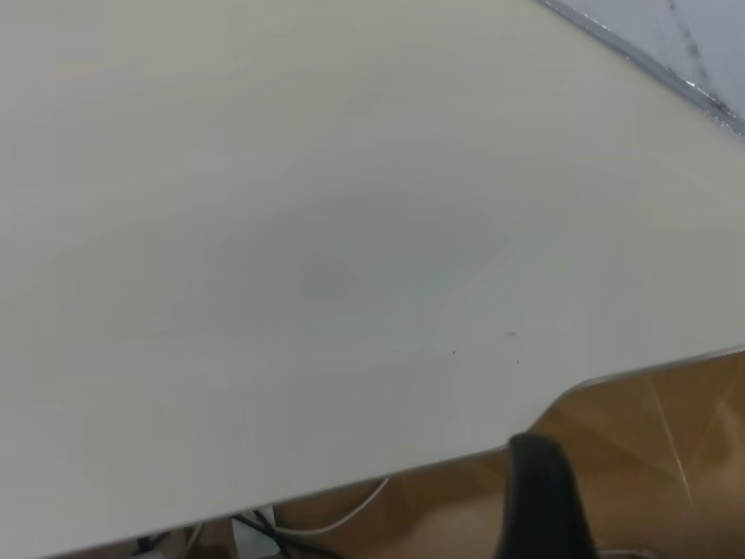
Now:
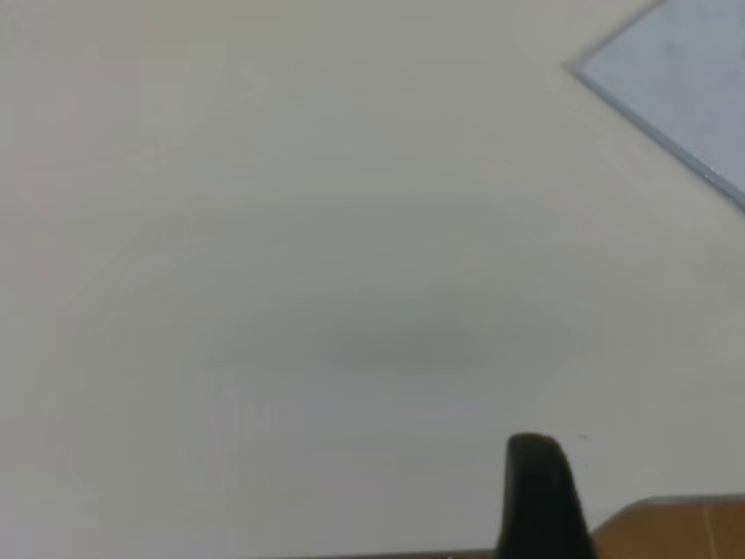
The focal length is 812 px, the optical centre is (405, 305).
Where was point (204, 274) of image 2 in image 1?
[87, 232]
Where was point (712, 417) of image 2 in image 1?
[636, 289]
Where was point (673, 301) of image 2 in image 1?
[584, 177]
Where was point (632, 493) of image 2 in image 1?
[569, 379]
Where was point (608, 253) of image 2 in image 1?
[512, 137]
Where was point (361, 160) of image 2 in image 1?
[234, 75]
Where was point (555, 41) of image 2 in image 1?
out of view
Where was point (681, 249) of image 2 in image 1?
[585, 120]
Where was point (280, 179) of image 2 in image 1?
[149, 111]
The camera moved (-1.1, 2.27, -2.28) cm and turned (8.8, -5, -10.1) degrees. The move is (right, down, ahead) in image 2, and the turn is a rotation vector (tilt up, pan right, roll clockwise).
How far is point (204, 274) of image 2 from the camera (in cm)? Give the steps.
Same point in image 1: (87, 232)
Lens distortion: small
Without the rotation = (87, 232) rotated by (-8.8, 5, 10.1) degrees = (174, 310)
Shift in y = 310 - 274 = 36 px
Pixels from centre = 310 - 305 = 5 px
Depth = (focal length × move down - pixels from centre × move ahead) / shift = (812 × 2.27 - 5 × (-2.28)) / 36 = (1843.24 - (-11.4)) / 36 = 1854.64 / 36 = 51.5 cm
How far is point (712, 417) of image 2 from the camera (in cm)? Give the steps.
Same point in image 1: (636, 289)
Lens distortion: small
Without the rotation = (636, 289) rotated by (-8.8, 5, 10.1) degrees = (706, 464)
Shift in y = 464 - 417 = 47 px
Pixels from centre = 464 - 305 = 159 px
Depth = (focal length × move down - pixels from centre × move ahead) / shift = (812 × 2.27 - 159 × (-2.28)) / 47 = (1843.24 - (-362.52)) / 47 = 2205.76 / 47 = 46.9 cm
